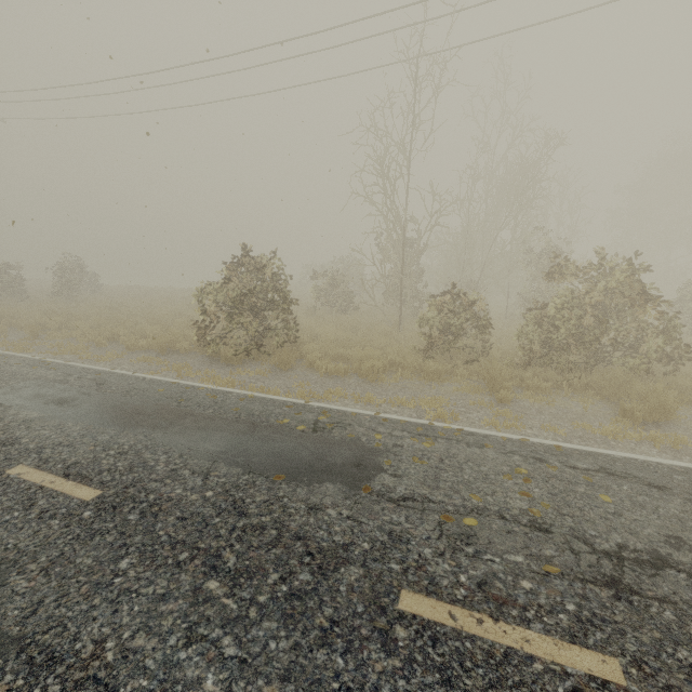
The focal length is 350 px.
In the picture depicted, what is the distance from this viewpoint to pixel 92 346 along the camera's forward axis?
38.5 ft

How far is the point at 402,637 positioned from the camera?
2.51 metres

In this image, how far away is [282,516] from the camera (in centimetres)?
369

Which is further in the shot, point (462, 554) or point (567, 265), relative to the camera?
point (567, 265)

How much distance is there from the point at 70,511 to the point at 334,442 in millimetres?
3207

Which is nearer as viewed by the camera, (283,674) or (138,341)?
(283,674)

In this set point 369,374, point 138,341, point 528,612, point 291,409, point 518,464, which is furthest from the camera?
point 138,341

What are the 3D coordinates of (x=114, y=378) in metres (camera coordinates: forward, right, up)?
(8.05, -5.39, -0.77)

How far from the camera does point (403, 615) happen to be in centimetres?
266

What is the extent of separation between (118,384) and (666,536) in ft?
30.7

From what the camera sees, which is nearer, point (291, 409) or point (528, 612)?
point (528, 612)

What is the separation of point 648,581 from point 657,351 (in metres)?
7.77

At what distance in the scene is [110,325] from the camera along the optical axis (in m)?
14.5

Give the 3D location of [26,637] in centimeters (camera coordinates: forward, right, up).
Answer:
(248, -229, -209)

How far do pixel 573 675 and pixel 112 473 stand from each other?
4947 millimetres

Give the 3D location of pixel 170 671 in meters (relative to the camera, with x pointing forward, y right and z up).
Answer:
(2.28, -1.16, -2.15)

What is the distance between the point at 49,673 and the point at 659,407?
29.9ft

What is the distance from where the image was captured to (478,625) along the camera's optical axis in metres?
2.60

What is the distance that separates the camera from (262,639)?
248 cm

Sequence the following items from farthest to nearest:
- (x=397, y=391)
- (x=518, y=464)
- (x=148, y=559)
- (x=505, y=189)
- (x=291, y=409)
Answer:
1. (x=505, y=189)
2. (x=397, y=391)
3. (x=291, y=409)
4. (x=518, y=464)
5. (x=148, y=559)

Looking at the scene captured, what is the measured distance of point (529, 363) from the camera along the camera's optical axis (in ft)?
31.3

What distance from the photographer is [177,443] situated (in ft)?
16.8
